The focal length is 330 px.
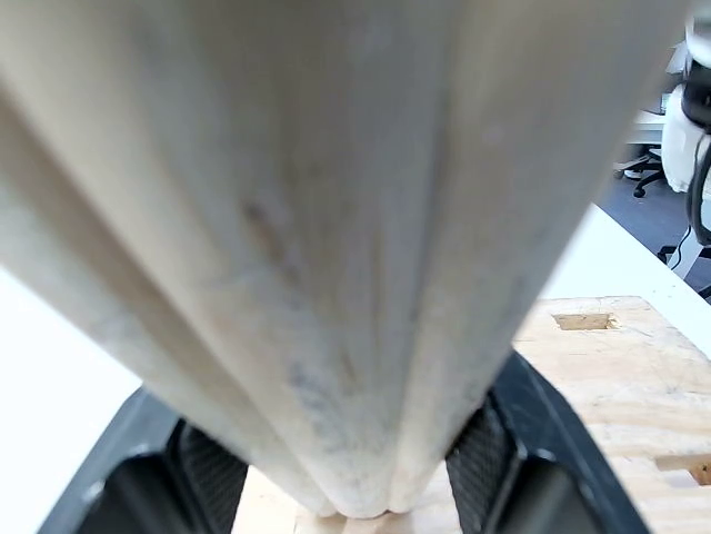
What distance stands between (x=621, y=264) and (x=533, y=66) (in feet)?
1.109

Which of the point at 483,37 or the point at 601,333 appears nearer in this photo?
the point at 483,37

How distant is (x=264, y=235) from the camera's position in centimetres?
3.3

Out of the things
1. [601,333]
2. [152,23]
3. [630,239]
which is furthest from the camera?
[630,239]

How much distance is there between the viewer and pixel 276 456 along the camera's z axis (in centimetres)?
6.6

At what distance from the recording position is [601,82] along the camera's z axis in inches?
1.14

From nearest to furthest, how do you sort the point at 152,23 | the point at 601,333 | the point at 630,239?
the point at 152,23
the point at 601,333
the point at 630,239

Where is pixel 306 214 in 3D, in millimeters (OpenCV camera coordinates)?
(-5, -7, 33)

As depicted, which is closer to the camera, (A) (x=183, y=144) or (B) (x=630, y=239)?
(A) (x=183, y=144)

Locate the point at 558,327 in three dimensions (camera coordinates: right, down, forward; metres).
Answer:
(0.112, 0.024, 0.187)

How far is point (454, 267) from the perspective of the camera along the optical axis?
0.125 ft

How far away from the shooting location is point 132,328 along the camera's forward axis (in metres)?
0.041

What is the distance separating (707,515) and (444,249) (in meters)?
0.156

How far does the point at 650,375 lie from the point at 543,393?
14.4 cm

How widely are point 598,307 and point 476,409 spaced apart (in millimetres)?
184

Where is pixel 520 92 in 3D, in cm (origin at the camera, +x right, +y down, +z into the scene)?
(1.4, -1.6, 2.8)

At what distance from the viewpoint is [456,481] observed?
2.79 inches

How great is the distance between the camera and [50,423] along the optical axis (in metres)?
0.164

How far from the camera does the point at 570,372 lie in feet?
0.527

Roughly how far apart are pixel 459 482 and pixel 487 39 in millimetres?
74

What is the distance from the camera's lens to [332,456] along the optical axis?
6.4 centimetres

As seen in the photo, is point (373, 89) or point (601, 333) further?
point (601, 333)

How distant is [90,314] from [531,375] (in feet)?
0.229
